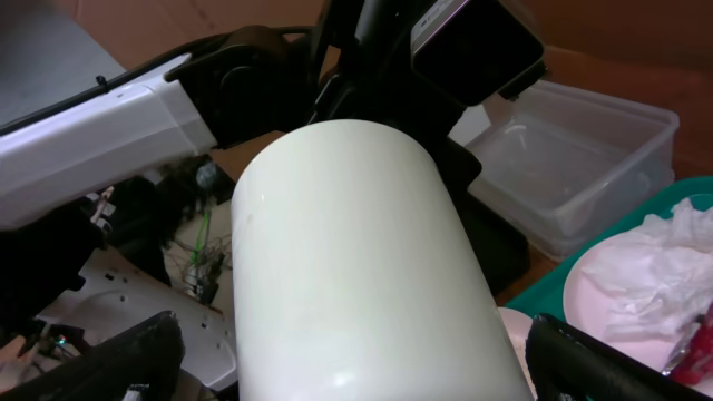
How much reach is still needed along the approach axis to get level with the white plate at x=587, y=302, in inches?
approx. 9.9 inches
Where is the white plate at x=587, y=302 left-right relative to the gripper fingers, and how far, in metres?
0.264 metres right
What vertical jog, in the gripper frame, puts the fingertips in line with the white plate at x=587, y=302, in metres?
0.204 metres down
